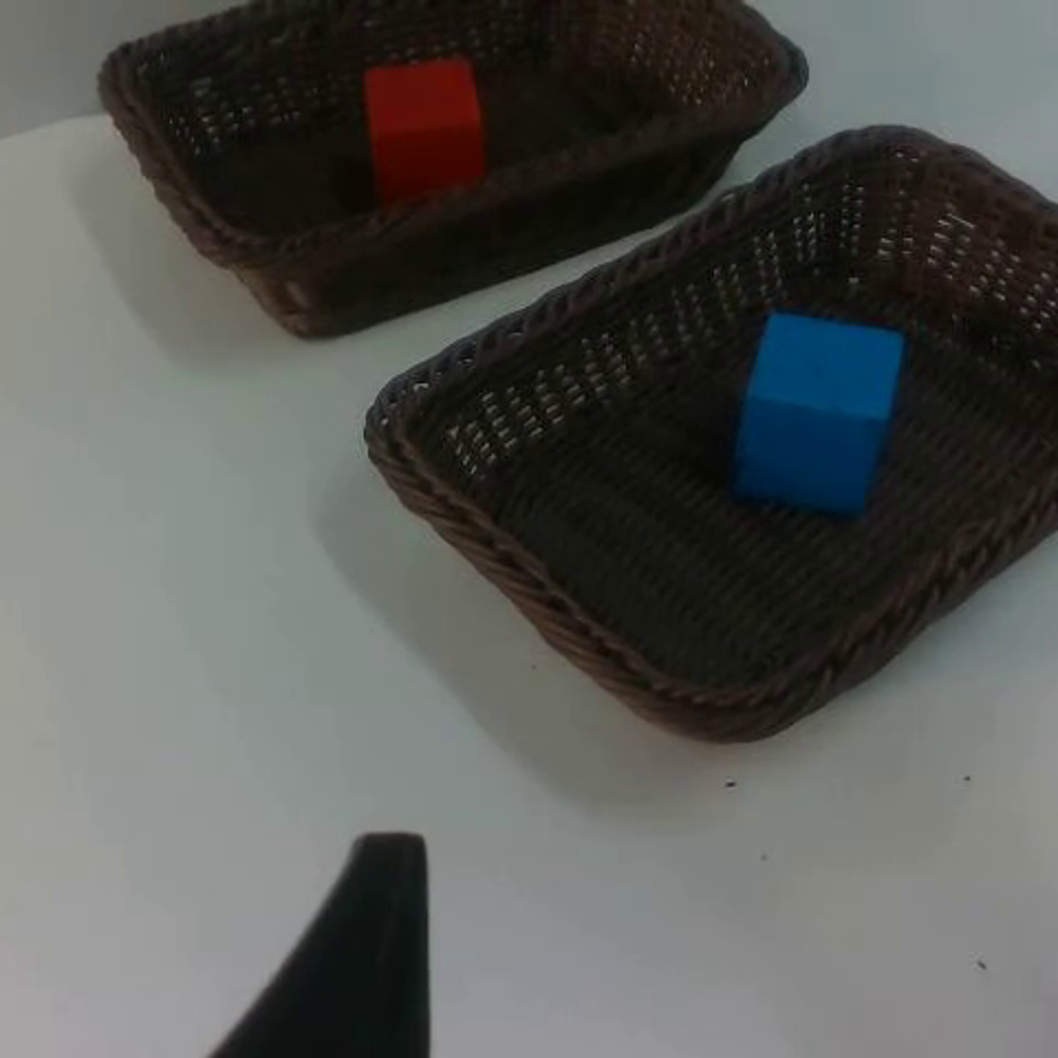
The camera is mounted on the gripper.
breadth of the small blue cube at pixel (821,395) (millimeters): 50
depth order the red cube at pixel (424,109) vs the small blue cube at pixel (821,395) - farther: red cube
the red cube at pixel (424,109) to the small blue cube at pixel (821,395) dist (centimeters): 23.4
